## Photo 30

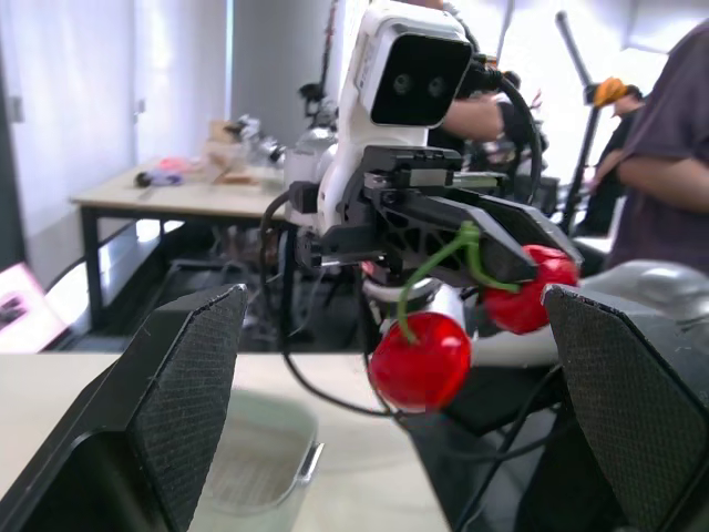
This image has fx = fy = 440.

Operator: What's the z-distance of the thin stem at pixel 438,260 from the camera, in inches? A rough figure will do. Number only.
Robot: 6
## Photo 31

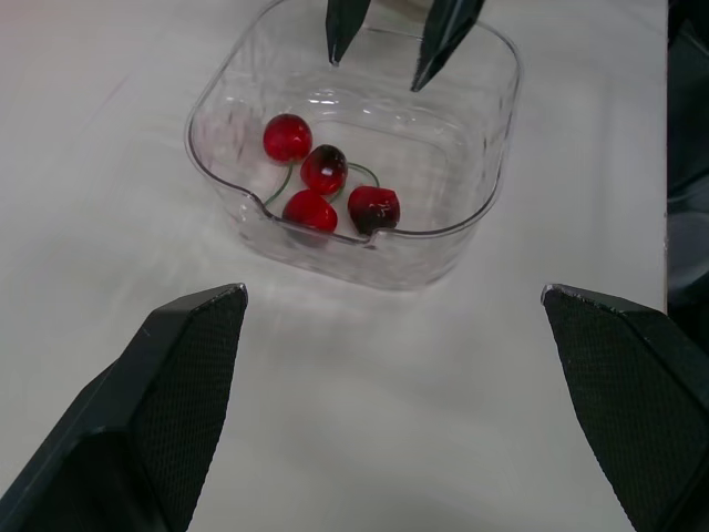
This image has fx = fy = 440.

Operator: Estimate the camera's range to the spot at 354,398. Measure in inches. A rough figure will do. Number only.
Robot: 9
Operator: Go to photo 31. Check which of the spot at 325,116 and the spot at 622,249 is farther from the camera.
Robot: spot at 325,116
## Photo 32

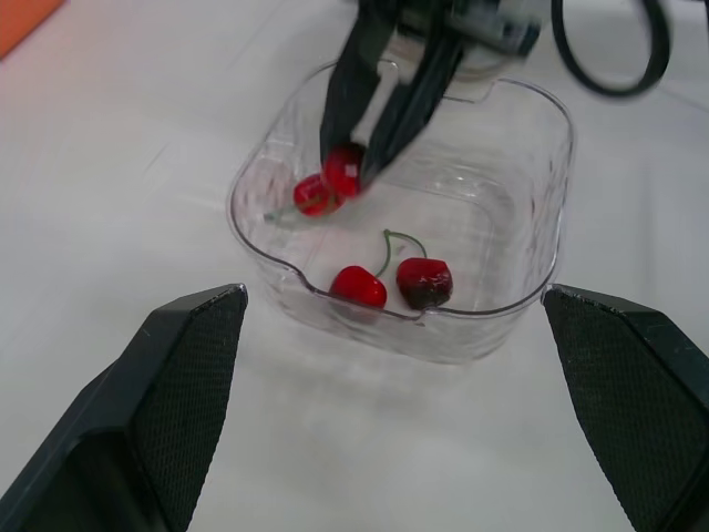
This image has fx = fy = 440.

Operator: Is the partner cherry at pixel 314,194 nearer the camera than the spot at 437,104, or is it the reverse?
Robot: spot at 437,104
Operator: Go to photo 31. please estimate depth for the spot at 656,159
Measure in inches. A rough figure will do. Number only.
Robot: 12
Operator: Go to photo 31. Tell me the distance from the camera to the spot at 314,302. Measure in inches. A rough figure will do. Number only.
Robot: 10
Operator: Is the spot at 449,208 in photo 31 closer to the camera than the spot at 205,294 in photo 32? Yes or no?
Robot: no
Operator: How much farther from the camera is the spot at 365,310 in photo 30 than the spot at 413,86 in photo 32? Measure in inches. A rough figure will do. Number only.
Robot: 6
